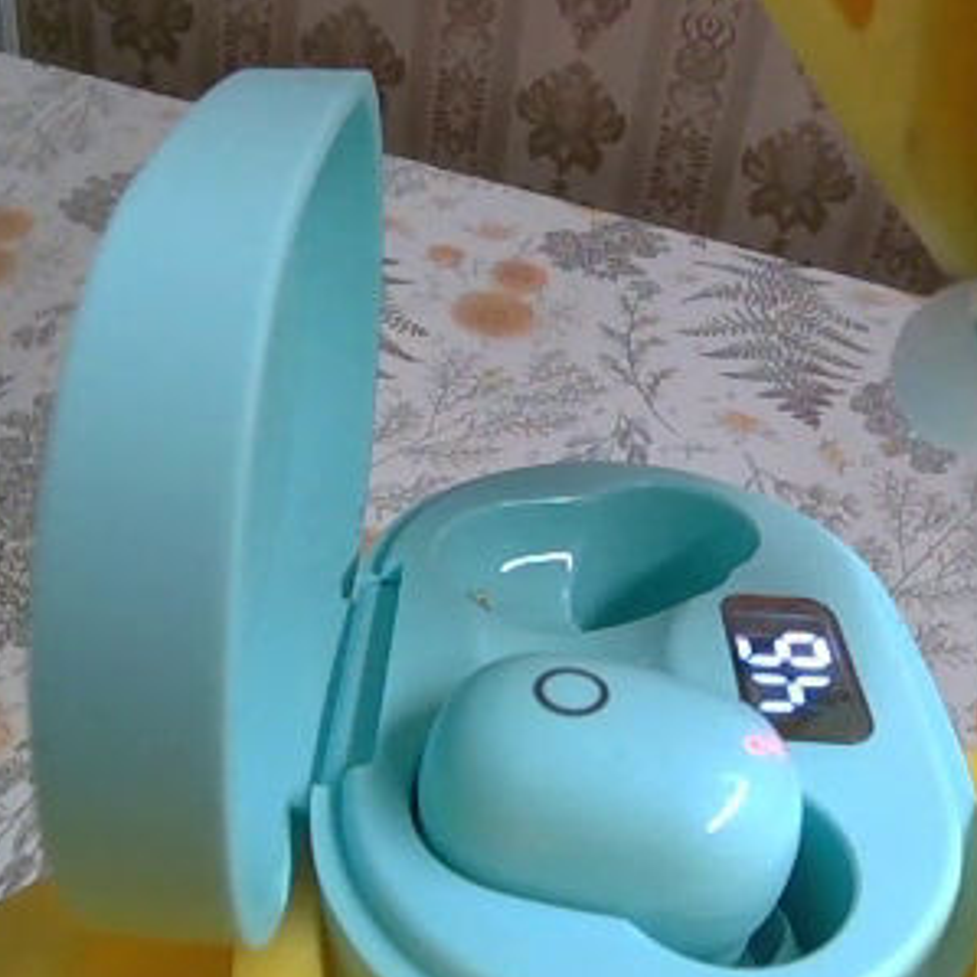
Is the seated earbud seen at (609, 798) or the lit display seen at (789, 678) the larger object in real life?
The seated earbud.
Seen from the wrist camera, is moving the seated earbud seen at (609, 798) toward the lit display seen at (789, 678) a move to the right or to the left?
Right.
